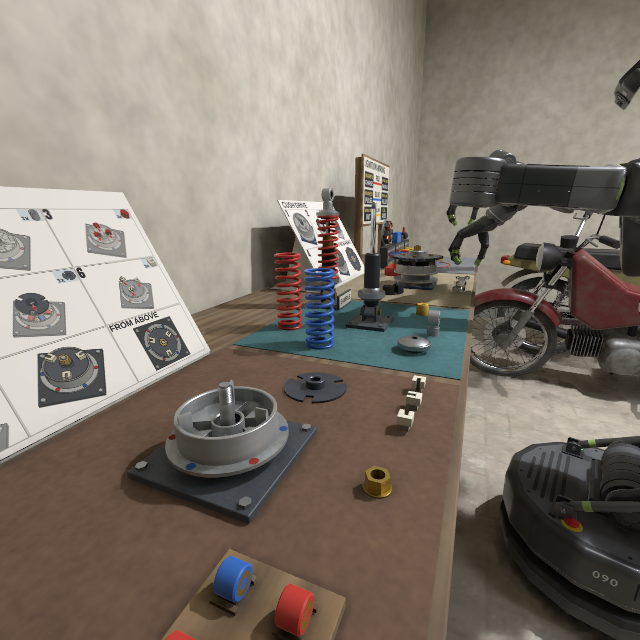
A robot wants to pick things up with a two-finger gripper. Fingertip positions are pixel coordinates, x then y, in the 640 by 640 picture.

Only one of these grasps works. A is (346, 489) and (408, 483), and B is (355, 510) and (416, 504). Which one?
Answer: A

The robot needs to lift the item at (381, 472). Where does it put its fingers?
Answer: [[351, 482], [403, 488]]

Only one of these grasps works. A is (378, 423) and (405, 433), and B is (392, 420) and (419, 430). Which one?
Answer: B

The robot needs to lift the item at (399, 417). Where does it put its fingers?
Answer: [[386, 421], [423, 429]]

